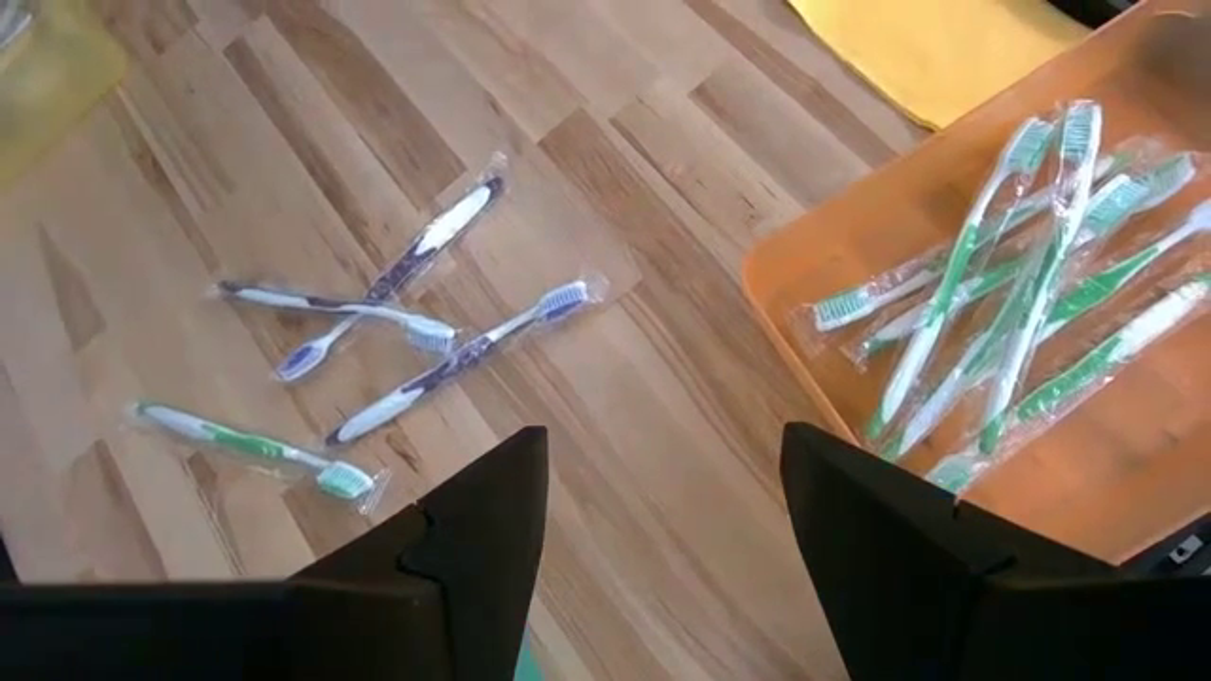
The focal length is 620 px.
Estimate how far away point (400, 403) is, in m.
0.37
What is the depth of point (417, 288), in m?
0.39
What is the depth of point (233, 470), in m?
0.39
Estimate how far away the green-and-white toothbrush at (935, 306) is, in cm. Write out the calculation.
Physical size ≈ 17.7 cm
Edge pixels: (866, 426), (1042, 121)
Size in pixels = sqrt((1042 - 866)^2 + (426 - 121)^2) = 352 px
Distance = focal length * physical size / size in pixels = 620 * 17.7 / 352 = 31.2 cm
